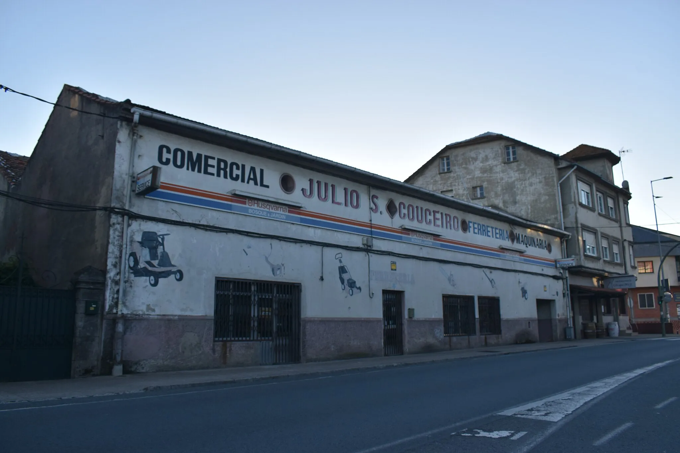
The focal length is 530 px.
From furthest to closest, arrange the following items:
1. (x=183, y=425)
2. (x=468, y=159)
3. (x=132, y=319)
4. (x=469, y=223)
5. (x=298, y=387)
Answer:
(x=468, y=159) → (x=469, y=223) → (x=132, y=319) → (x=298, y=387) → (x=183, y=425)

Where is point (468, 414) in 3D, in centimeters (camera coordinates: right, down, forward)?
(172, 251, 713)

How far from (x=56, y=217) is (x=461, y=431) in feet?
43.1

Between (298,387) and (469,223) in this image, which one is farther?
(469,223)

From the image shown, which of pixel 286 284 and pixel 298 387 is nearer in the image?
pixel 298 387

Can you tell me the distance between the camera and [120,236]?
39.8 ft

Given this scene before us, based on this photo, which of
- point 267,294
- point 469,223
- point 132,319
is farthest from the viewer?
point 469,223

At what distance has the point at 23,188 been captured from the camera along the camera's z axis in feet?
60.3

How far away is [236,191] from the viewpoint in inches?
573

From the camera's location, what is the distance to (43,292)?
11.1 metres

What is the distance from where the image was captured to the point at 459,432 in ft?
19.8

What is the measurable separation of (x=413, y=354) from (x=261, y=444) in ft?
48.6

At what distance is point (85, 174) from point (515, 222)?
20771mm

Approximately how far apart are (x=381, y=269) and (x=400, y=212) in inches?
108

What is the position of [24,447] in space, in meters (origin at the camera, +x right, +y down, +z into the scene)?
(-3.09, 2.16, 5.23)

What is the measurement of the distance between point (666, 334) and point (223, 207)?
126ft

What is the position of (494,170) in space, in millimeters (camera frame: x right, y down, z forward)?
(9840, -3580, 34094)

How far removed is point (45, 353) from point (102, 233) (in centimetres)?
283

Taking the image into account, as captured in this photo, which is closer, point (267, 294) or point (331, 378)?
point (331, 378)

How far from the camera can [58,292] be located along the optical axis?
37.2 ft

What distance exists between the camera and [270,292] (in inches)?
599

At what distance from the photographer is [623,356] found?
17.0 m

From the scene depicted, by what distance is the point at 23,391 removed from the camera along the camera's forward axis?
9.16m
